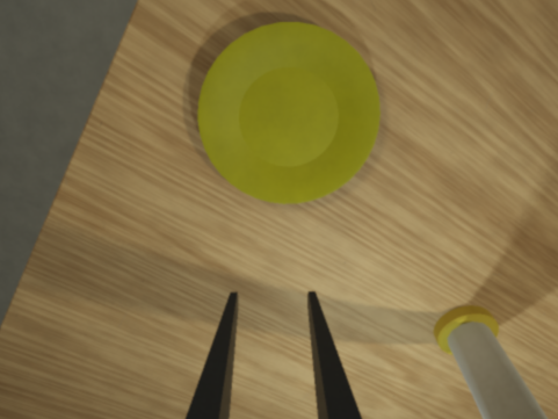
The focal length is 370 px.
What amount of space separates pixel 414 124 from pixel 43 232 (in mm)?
463

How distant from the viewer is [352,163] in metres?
0.41

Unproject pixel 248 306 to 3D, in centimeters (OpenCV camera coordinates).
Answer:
(-4.4, 14.1, 53.1)

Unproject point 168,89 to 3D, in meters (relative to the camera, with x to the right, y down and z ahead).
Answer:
(-0.113, -0.122, 0.381)

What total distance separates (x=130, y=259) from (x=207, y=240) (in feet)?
0.35

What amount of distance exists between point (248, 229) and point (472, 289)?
0.33 metres

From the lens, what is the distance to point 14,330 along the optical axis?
0.55m

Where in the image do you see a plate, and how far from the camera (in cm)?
[289, 113], 39.0 cm

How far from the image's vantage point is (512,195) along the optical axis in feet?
1.47

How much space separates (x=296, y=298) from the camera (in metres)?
0.53

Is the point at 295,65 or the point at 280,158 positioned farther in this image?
the point at 280,158

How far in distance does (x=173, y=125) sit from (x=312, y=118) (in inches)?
5.89

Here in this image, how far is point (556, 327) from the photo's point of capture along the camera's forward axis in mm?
563

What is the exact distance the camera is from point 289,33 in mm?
341

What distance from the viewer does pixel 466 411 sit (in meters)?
0.67

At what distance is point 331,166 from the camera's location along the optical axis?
413mm
